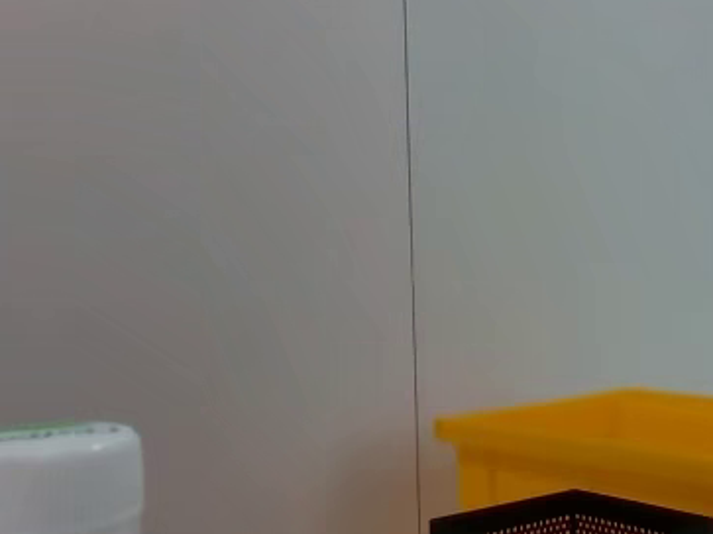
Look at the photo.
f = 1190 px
<question>Find out if pixel (558, 480) is farther than 30 cm from the camera</question>
<answer>Yep.</answer>
<question>which of pixel (662, 44) and pixel (279, 232) does the camera see from farther away</question>
<answer>Pixel (662, 44).</answer>
<question>Quick one: pixel (77, 379) or pixel (431, 71), which is farther out from the camera?</question>
<answer>Pixel (431, 71).</answer>
<question>What's the length of the vector from pixel (558, 480) to pixel (116, 63)?</question>
<answer>Approx. 25.4 cm.</answer>
